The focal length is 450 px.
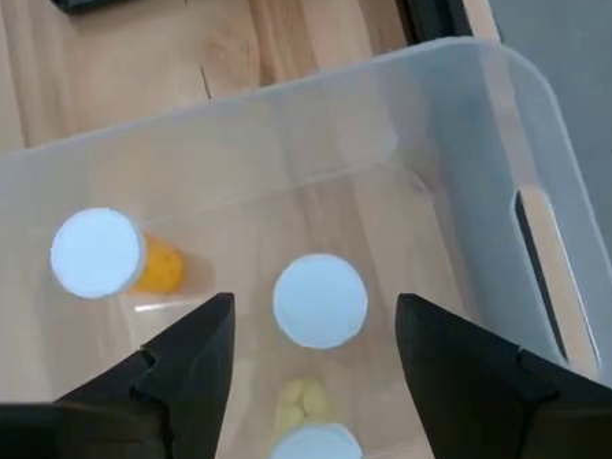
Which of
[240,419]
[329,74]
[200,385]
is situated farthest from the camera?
[240,419]

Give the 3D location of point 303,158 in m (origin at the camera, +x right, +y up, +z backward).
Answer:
(-0.002, 0.031, -0.195)

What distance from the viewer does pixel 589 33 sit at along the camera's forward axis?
20.6 centimetres

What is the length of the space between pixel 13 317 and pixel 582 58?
0.275 meters

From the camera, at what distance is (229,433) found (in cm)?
18.0

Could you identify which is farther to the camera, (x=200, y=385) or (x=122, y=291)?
(x=122, y=291)

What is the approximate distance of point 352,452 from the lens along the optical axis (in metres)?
0.118

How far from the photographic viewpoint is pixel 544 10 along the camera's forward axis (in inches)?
8.11

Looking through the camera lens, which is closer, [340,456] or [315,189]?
[340,456]

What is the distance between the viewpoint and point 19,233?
18.7cm

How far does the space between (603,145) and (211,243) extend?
0.175 m

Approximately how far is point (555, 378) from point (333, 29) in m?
0.178

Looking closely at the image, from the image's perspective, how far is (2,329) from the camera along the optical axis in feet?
0.597

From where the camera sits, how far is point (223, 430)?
0.180m

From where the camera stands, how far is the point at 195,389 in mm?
70

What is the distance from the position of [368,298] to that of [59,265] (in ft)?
0.389

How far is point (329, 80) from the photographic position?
11.4 centimetres

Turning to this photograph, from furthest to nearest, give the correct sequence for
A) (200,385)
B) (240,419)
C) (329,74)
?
(240,419) → (329,74) → (200,385)

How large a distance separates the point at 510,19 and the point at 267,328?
0.569 feet

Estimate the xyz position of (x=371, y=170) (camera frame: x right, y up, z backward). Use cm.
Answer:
(2.8, 2.5, -19.5)

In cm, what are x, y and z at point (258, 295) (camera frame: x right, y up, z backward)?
(-2.1, -2.8, -18.7)

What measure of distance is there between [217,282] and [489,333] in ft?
0.414

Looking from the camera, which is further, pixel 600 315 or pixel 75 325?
pixel 75 325
